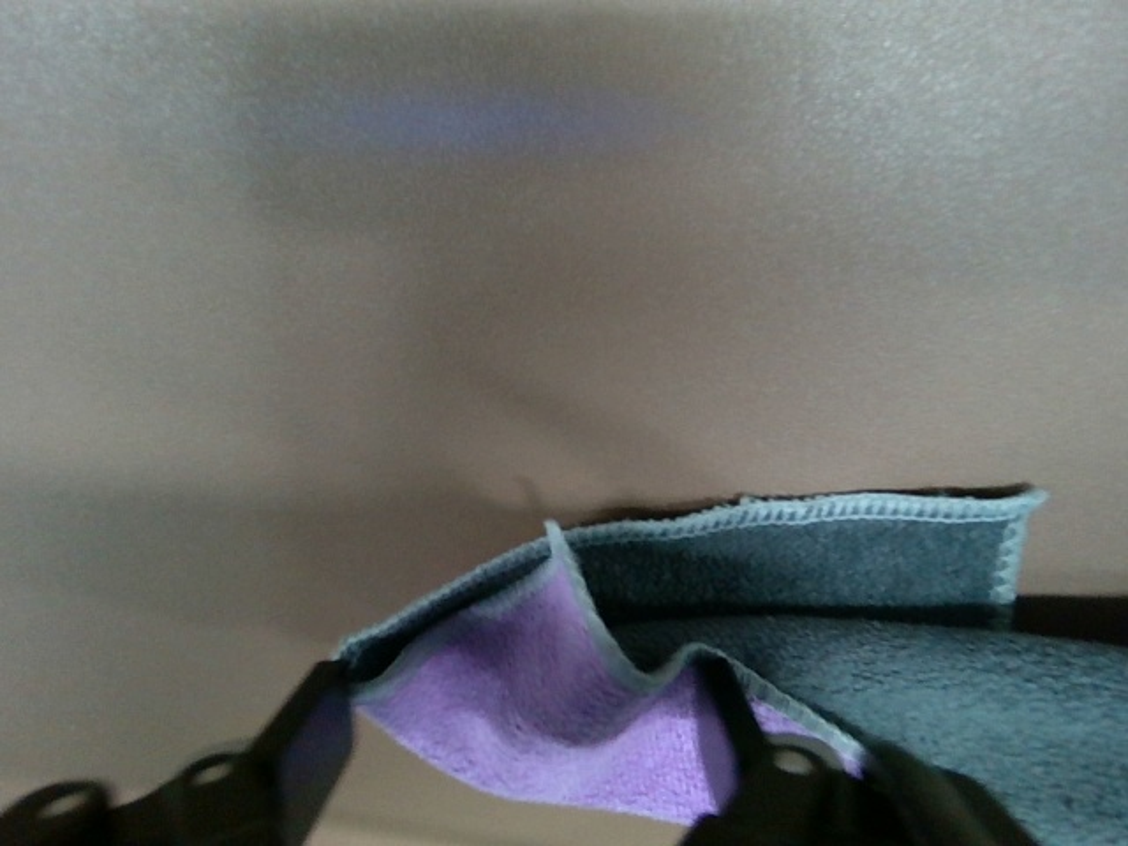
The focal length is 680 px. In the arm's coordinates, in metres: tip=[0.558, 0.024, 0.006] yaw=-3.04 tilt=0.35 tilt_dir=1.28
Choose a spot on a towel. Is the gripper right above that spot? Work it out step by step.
Towel: pixel (541, 679)
Going straight down, the gripper lands at: (523, 674)
Error right in the picture ≈ 0.006 m
Error up in the picture ≈ 0.014 m
Picture right, in the arm's axes = (cos(yaw), sin(yaw)) = (cos(-3.04), sin(-3.04)) = (-0.995, -0.101)
Picture up, in the arm's axes = (-sin(yaw), cos(yaw)) = (0.101, -0.995)
Move = error right × picture right + error up × picture up = 0.006 × (-0.995, -0.101) + 0.014 × (0.101, -0.995) = (-0.005, -0.015) m
Target = tip + move = (0.558, 0.024) + (-0.005, -0.015) = (0.553, 0.009) m
Length of the move = √((-0.005)² + (-0.015)²) = 0.016 m
Lined up (within 0.02 m)? 0.016 < 0.02, so yes
